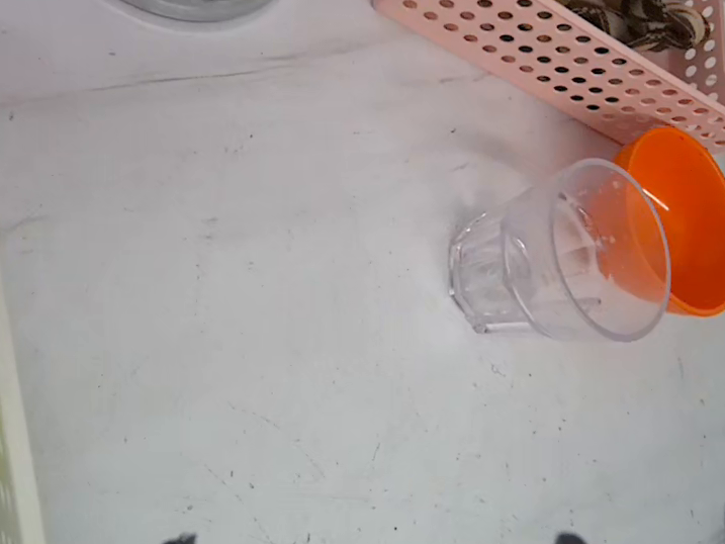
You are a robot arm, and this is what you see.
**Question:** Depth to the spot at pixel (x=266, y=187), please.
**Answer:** 33.4 centimetres

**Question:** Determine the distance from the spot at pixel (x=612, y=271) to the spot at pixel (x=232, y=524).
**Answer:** 22.7 centimetres

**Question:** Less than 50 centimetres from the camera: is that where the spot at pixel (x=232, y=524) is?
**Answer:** yep

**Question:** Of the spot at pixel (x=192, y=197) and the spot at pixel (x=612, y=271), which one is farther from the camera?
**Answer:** the spot at pixel (x=612, y=271)

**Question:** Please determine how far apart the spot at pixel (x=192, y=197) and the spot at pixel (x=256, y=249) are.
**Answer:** 3.8 centimetres

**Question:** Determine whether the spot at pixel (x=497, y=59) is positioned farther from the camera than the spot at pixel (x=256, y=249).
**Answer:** yep

